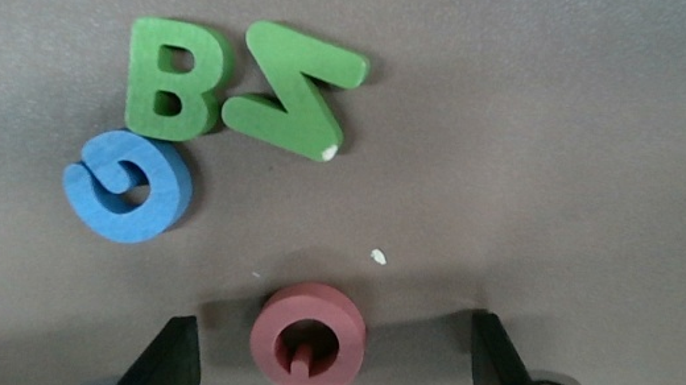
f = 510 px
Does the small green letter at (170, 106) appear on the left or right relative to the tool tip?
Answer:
left
